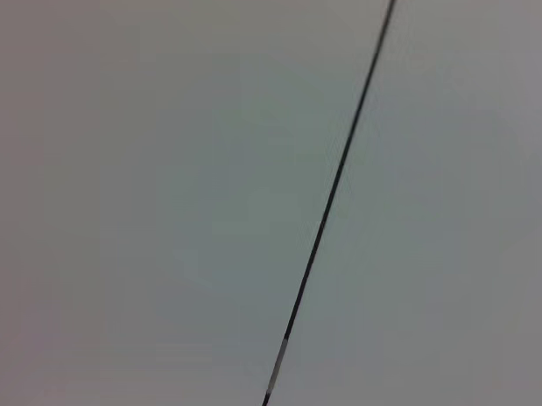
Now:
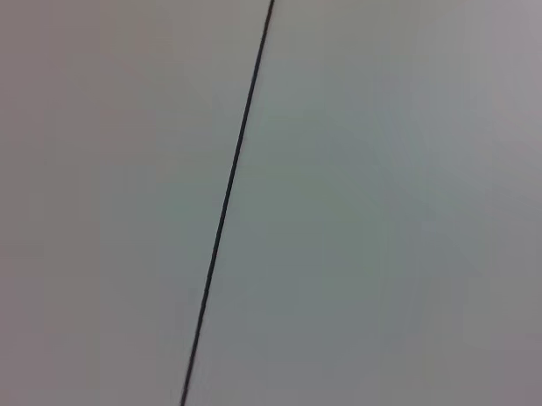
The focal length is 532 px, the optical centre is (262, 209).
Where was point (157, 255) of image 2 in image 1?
[288, 150]
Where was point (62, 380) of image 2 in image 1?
[198, 261]
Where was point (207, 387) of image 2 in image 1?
[333, 282]
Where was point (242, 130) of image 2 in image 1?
[384, 20]
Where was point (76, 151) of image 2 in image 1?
[213, 42]
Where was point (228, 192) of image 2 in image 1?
[364, 87]
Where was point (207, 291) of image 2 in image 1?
[338, 189]
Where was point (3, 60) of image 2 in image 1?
out of view
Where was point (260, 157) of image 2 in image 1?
[402, 50]
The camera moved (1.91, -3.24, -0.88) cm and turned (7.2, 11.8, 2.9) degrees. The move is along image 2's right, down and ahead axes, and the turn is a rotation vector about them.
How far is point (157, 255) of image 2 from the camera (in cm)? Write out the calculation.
Same point in image 1: (288, 150)
Lens distortion: small
Without the rotation = (288, 150) rotated by (-7.2, -11.8, -2.9) degrees = (176, 219)
Shift in y = 219 - 255 = -36 px
Pixels from centre = 219 - 209 = 10 px
Depth = (focal length * move down - pixels from centre * move ahead) / shift = (532 * (-3.24) - 10 * (-0.88)) / (-36) = (-1723.68 - (-8.8)) / (-36) = -1714.88 / (-36) = 47.6 cm
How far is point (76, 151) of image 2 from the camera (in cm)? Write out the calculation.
Same point in image 1: (213, 42)
Lens distortion: small
Without the rotation = (213, 42) rotated by (-7.2, -11.8, -2.9) degrees = (95, 113)
Shift in y = 113 - 151 = -38 px
Pixels from centre = 113 - 209 = -96 px
Depth = (focal length * move down - pixels from centre * move ahead) / shift = (532 * (-3.24) - (-96) * (-0.88)) / (-38) = (-1723.68 - 84.48) / (-38) = -1808.16 / (-38) = 47.6 cm
